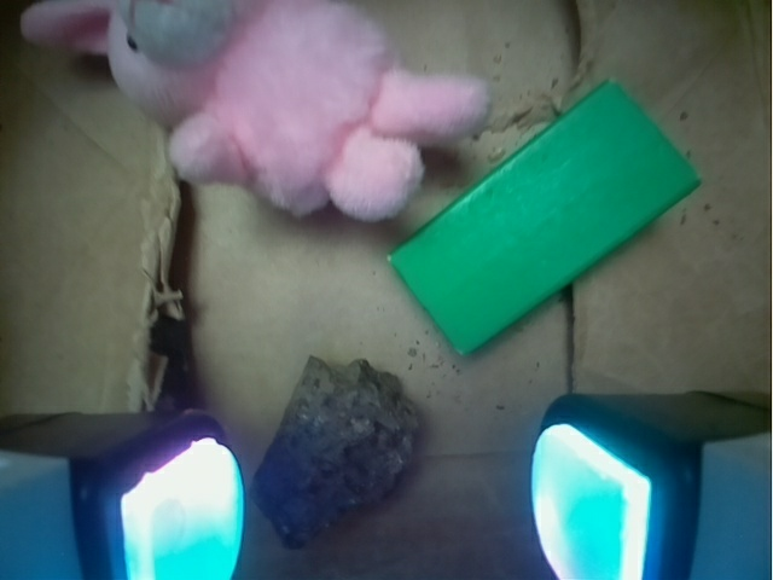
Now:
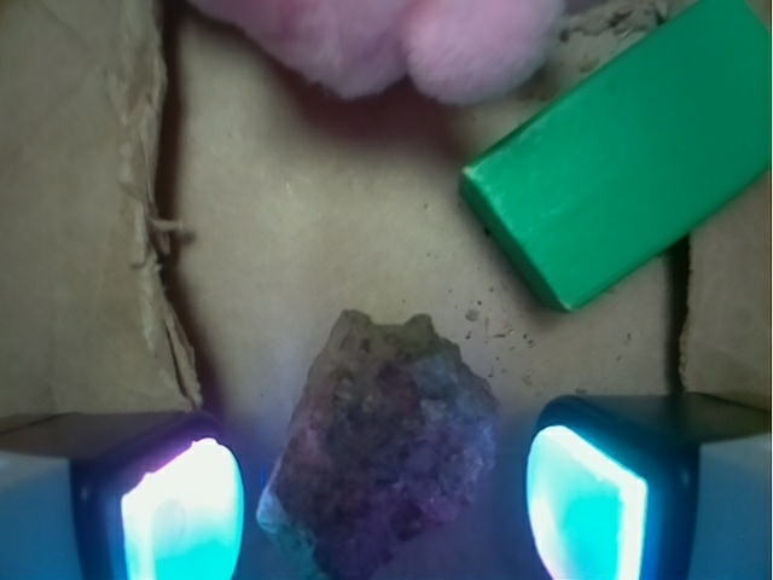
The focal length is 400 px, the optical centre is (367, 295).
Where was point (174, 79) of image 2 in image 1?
[189, 190]
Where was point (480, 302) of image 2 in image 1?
[418, 342]
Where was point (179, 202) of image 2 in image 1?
[197, 280]
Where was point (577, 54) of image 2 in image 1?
[487, 148]
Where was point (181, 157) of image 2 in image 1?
[198, 248]
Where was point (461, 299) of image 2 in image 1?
[404, 340]
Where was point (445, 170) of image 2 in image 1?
[386, 246]
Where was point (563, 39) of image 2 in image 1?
[475, 138]
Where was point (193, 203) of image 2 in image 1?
[209, 280]
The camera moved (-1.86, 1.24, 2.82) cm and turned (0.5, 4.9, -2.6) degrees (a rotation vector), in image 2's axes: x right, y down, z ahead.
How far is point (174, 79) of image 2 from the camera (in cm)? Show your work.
In image 1: (189, 190)
Lens distortion: too large to triangulate
Depth: about 7.5 cm
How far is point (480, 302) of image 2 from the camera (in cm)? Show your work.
In image 1: (418, 342)
Lens distortion: small
With the camera's turn undone = (418, 342) rotated by (-0.5, -4.9, 2.6) degrees = (381, 347)
Disparity in x = 381 - 480 = -99 px
Pixels from centre = 381 - 367 = 14 px
Depth = (focal length * move right - pixels from centre * move ahead) / disparity = (400 * (-1.86) - 14 * 2.82) / (-99) = (-744 - 39.48) / (-99) = -783.48 / (-99) = 7.9 cm
